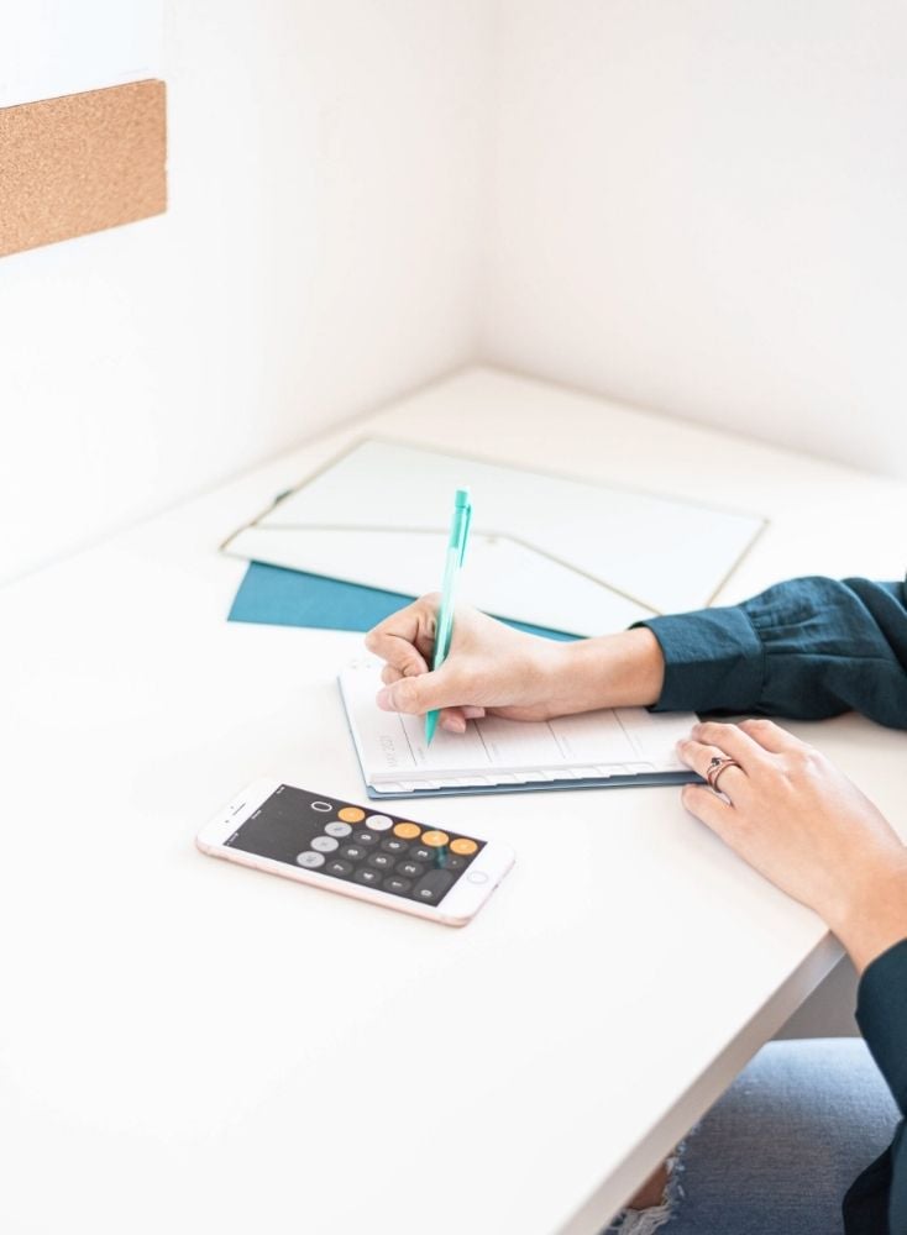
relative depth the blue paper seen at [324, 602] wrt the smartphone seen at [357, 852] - 0.7 ft
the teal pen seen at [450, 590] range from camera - 3.7 ft
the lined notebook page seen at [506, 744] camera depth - 3.8 ft
